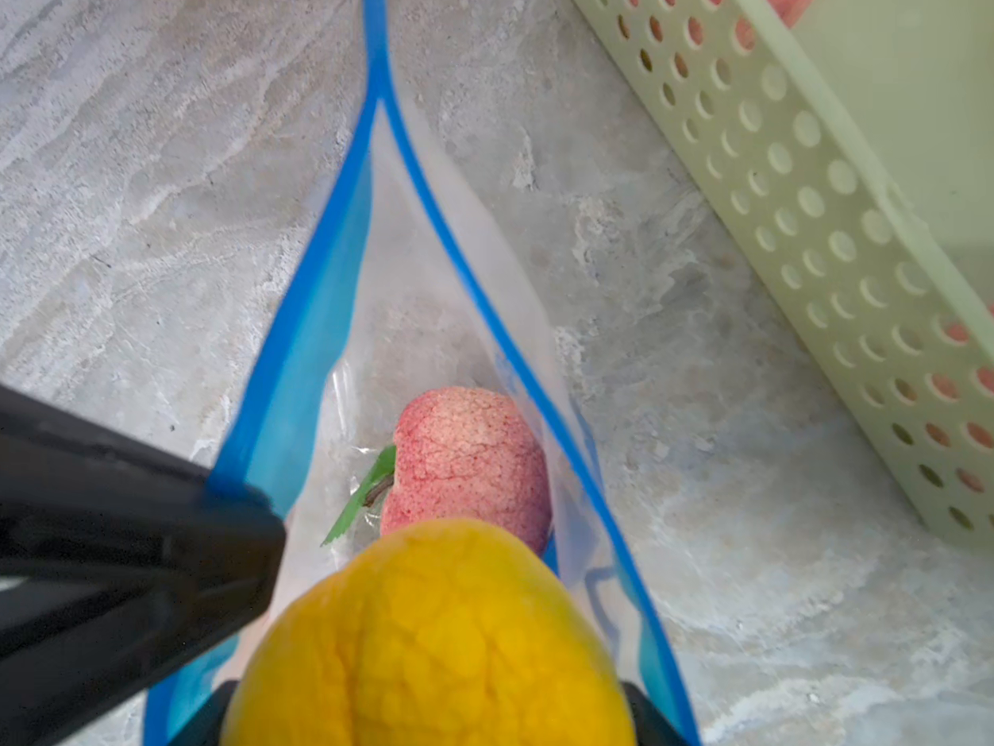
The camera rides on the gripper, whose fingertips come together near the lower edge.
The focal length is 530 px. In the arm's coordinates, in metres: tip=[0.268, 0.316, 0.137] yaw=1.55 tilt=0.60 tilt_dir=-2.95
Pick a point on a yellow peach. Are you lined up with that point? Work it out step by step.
Yellow peach: pixel (429, 698)
Going straight down, the gripper lands at: (435, 712)
Offset right in the picture ≈ 0.004 m
Offset up in the picture ≈ 0.013 m
Picture right, in the arm's axes = (cos(yaw), sin(yaw)) = (cos(1.55), sin(1.55)) = (0.021, 1.000)
Picture up, in the arm's axes = (-sin(yaw), cos(yaw)) = (-1.000, 0.021)
Move = offset right × picture right + offset up × picture up = 0.004 × (0.021, 1.000) + 0.013 × (-1.000, 0.021) = (-0.013, 0.004) m
Target = tip + move = (0.268, 0.316) + (-0.013, 0.004) = (0.255, 0.320) m
Distance to move = √((-0.013)² + 0.004²) = 0.014 m
Lined up (within 0.02 m)? 0.014 < 0.02, so yes
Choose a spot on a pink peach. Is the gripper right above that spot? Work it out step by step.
Pink peach: pixel (471, 458)
Going straight down, the gripper lands at: (435, 712)
Offset right in the picture ≈ 0.001 m
Offset up in the picture ≈ 0.044 m
Picture right, in the arm's axes = (cos(yaw), sin(yaw)) = (cos(1.55), sin(1.55)) = (0.021, 1.000)
Picture up, in the arm's axes = (-sin(yaw), cos(yaw)) = (-1.000, 0.021)
Move = offset right × picture right + offset up × picture up = 0.001 × (0.021, 1.000) + 0.044 × (-1.000, 0.021) = (-0.044, 0.002) m
Target = tip + move = (0.268, 0.316) + (-0.044, 0.002) = (0.224, 0.318) m
Distance to move = √((-0.044)² + 0.002²) = 0.044 m
Lined up (within 0.02 m)? 0.044 ≥ 0.02, so no
